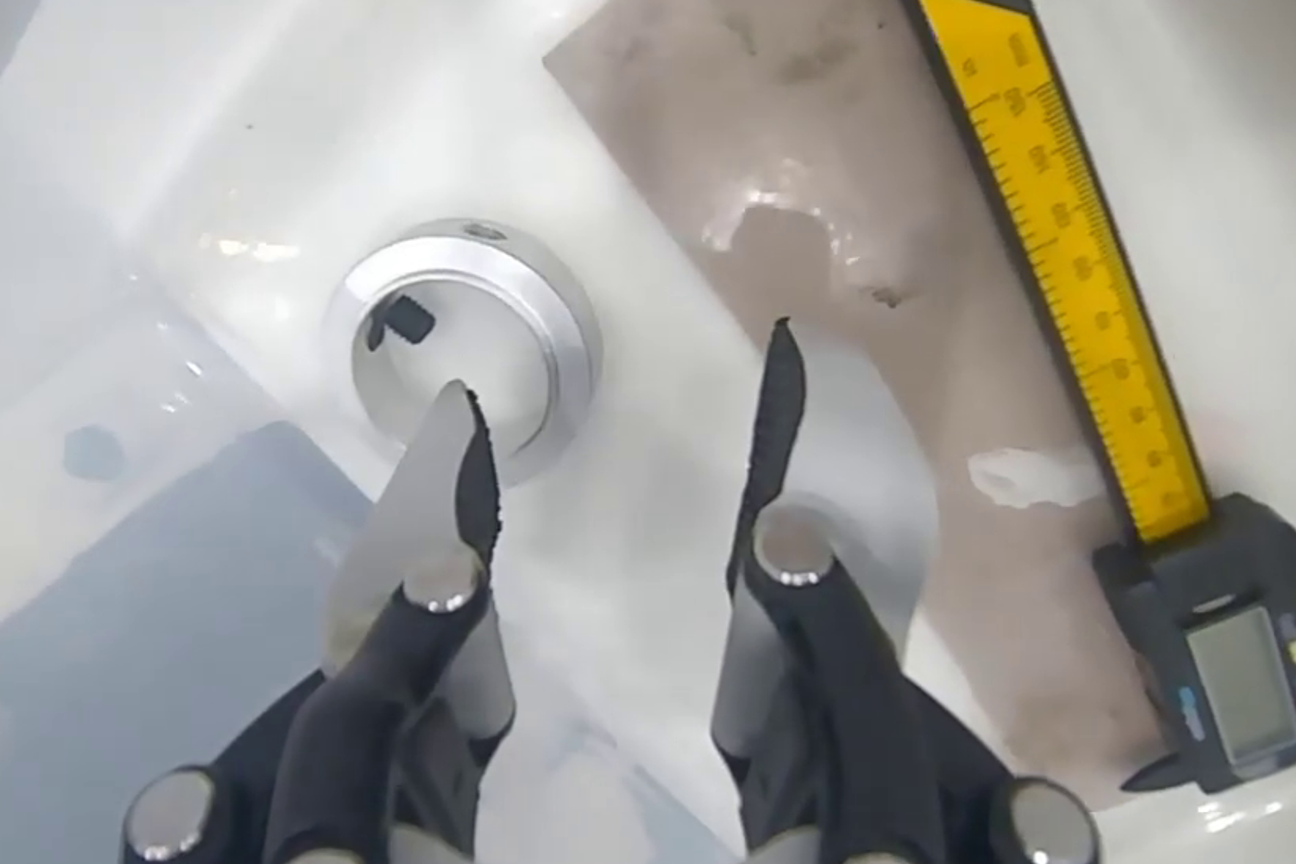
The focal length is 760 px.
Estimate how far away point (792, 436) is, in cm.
10.1
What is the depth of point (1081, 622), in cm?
15.9
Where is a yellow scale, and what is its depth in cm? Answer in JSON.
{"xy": [992, 51], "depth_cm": 11.0}
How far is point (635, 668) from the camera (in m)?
0.176
